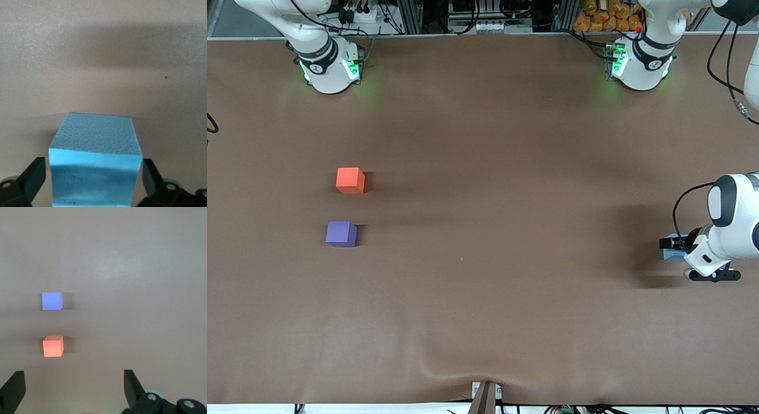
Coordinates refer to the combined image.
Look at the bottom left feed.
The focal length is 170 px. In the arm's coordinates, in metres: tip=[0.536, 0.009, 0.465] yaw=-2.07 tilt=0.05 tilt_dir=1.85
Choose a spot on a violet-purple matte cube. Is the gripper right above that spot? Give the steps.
Violet-purple matte cube: pixel (51, 301)
Spot straight below the gripper: (85, 309)
Gap right in the picture ≈ -0.112 m
Gap up in the picture ≈ 0.036 m
Picture right, in the arm's axes = (cos(yaw), sin(yaw)) = (cos(-2.07), sin(-2.07)) = (-0.479, -0.878)
Picture up, in the arm's axes = (-sin(yaw), cos(yaw)) = (0.878, -0.479)
Move = gap right · picture right + gap up · picture up = -0.112 · (-0.479, -0.878) + 0.036 · (0.878, -0.479) = (0.085, 0.081) m
Goal = tip + move = (0.536, 0.009) + (0.085, 0.081) = (0.621, 0.090) m
Distance to move = √(0.085² + 0.081²) = 0.117 m
Lined up (within 0.02 m)? 0.117 ≥ 0.02, so no
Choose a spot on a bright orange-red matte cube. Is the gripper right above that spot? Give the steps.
Bright orange-red matte cube: pixel (53, 346)
Spot straight below the gripper: (85, 309)
Gap right in the picture ≈ -0.115 m
Gap up in the picture ≈ -0.123 m
Picture right, in the arm's axes = (cos(yaw), sin(yaw)) = (cos(-2.07), sin(-2.07)) = (-0.479, -0.878)
Picture up, in the arm's axes = (-sin(yaw), cos(yaw)) = (0.878, -0.479)
Move = gap right · picture right + gap up · picture up = -0.115 · (-0.479, -0.878) + (-0.123) · (0.878, -0.479) = (-0.053, 0.160) m
Goal = tip + move = (0.536, 0.009) + (-0.053, 0.160) = (0.483, 0.169) m
Distance to move = √((-0.053)² + 0.160²) = 0.169 m
Lined up (within 0.02 m)? 0.169 ≥ 0.02, so no
